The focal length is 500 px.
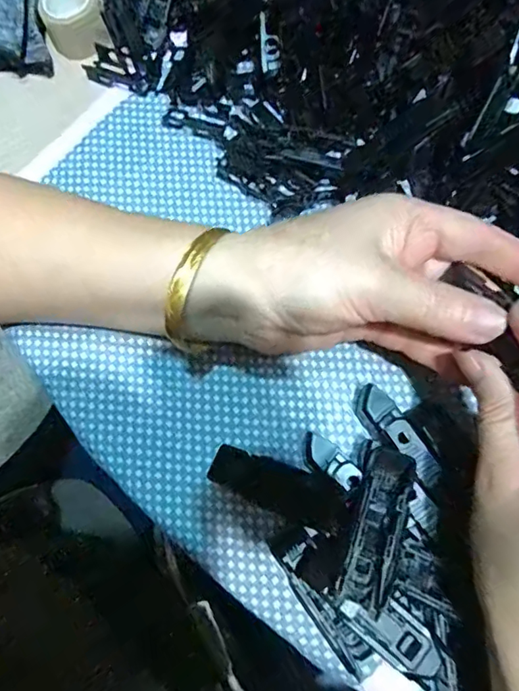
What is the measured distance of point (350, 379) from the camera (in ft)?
0.862

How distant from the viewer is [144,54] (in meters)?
0.318

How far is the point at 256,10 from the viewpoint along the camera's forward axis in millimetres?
282

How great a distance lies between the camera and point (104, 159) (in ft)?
0.981

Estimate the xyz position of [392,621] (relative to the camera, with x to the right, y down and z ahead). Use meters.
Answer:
(0.055, 0.115, 0.208)

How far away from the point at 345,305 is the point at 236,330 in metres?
0.047

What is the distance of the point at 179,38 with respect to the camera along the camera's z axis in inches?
13.07

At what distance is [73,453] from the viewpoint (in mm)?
480

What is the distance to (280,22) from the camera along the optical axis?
0.926ft

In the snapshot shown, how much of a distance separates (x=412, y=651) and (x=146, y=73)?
34.3cm

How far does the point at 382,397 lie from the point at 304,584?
3.64 inches

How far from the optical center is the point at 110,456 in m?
0.252

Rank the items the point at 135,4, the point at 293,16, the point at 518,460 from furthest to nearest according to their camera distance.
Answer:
the point at 135,4, the point at 293,16, the point at 518,460

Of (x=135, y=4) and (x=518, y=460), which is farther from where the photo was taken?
(x=135, y=4)

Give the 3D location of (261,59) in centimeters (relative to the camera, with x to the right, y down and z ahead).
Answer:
(0.1, -16.2, 28.9)

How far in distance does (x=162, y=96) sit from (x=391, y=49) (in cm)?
13.6

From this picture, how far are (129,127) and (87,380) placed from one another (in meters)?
0.158

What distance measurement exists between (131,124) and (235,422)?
0.193m

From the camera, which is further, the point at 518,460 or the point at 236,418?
the point at 236,418

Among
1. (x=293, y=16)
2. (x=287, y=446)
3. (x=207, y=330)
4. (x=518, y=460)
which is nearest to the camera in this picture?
(x=518, y=460)

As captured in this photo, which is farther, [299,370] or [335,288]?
[299,370]

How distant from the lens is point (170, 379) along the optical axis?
0.262m

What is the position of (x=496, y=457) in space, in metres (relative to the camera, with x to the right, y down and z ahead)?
(0.085, 0.041, 0.182)
